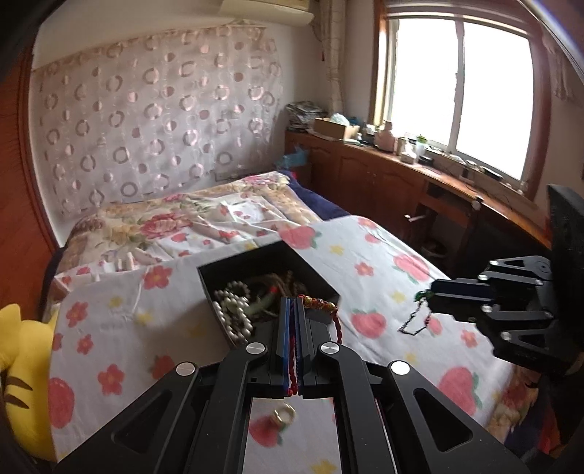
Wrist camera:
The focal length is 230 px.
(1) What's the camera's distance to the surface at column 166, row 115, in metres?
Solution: About 1.397 metres
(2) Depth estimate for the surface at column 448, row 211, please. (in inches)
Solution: About 41.6 inches
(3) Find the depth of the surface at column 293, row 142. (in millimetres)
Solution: About 2037 millimetres
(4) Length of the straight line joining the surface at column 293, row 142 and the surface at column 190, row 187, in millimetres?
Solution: About 1076 millimetres
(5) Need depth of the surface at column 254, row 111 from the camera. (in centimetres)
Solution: About 178.1 centimetres
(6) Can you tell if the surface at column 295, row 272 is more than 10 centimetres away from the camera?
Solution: Yes
